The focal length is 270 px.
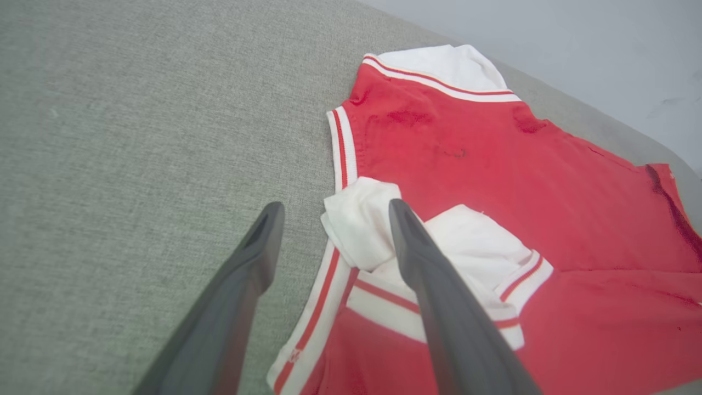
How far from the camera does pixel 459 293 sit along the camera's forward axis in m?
0.068

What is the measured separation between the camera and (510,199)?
0.210 m

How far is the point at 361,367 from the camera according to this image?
4.75 inches

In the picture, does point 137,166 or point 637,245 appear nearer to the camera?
point 137,166

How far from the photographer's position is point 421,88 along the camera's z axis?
22.3 centimetres

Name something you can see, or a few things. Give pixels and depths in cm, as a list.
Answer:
- crumpled white sleeve (358,231): 14.5 cm

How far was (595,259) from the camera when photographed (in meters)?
0.214

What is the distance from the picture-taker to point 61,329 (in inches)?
3.95

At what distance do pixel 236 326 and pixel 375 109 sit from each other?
16.6 centimetres

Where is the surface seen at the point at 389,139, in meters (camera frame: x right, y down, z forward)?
(0.029, -0.035, 0.194)

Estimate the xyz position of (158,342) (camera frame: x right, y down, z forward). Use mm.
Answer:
(-80, 64, 108)

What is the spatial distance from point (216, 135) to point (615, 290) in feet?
1.024

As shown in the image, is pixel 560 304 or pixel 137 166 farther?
pixel 560 304

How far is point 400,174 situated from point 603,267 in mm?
190

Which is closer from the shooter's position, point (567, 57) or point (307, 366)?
point (307, 366)

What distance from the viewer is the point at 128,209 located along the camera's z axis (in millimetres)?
126

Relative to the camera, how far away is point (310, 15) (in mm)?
255

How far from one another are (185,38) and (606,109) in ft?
2.808
